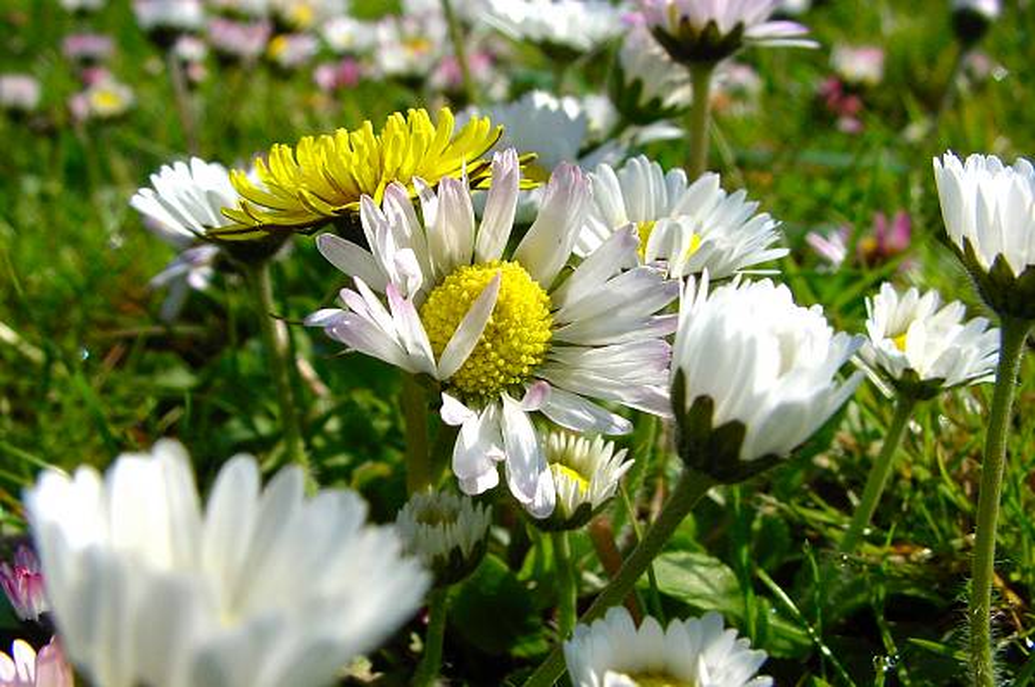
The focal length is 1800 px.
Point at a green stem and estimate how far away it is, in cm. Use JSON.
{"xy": [278, 361], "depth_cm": 14.6}
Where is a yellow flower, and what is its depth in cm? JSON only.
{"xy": [356, 170], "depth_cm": 12.3}
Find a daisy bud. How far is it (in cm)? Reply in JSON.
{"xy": [752, 377], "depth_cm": 10.4}
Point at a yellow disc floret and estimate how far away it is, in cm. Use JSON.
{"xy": [501, 332], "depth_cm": 12.2}
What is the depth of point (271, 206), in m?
0.124
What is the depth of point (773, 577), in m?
0.150
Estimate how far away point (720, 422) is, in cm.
10.6
